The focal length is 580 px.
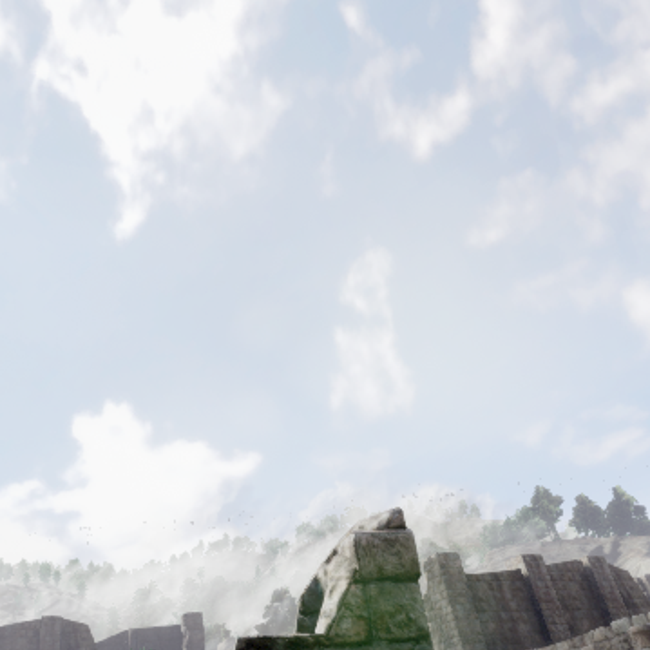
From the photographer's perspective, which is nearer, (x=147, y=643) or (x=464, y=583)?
(x=464, y=583)

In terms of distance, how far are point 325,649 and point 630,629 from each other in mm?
17547

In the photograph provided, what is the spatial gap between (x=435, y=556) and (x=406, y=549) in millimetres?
25059

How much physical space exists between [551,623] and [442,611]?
216 inches

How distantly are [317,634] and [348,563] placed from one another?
0.54m

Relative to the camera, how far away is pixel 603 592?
94.7 ft

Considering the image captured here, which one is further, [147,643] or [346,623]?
[147,643]

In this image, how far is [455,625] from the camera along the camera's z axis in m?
24.5

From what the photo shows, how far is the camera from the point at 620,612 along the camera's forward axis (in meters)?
28.5

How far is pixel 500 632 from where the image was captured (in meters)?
25.5

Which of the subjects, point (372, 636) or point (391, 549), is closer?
point (372, 636)

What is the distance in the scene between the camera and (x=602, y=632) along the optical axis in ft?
59.0

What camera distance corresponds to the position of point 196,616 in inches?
1689

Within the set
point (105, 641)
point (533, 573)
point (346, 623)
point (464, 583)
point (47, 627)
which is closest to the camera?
point (346, 623)

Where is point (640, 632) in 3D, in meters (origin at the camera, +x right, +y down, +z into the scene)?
(9.01, 9.10, 16.24)

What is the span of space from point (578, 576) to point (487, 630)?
23.0 feet

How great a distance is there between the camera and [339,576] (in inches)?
140

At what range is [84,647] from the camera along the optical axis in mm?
36107

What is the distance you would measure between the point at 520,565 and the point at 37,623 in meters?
31.9

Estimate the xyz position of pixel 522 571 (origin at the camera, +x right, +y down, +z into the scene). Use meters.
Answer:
(9.72, 12.67, 28.05)

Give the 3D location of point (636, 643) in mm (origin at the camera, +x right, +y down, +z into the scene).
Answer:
(9144, 9660, 16615)

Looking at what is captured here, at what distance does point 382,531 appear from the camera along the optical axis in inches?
150

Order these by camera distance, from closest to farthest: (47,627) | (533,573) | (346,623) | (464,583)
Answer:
(346,623) < (464,583) < (533,573) < (47,627)
